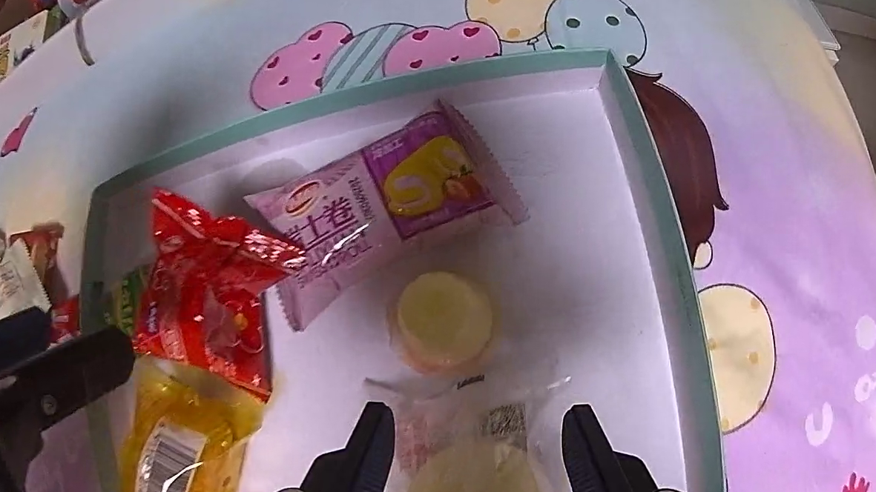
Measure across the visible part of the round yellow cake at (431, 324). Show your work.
Physical span ≈ 3.8 cm
Edge pixels: (389, 324), (494, 324)
Span in the image = 494 − 389 = 105 px
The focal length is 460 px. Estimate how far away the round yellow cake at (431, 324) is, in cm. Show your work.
Depth = focal length × physical span / span in the image = 460 × 3.8 / 105 = 16.6 cm
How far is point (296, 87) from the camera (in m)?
0.219
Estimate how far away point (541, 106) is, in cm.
20.1
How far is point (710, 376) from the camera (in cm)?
15.1
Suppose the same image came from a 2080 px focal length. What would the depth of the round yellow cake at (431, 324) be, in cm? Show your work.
Depth = focal length × physical span / span in the image = 2080 × 3.8 / 105 = 75.3 cm
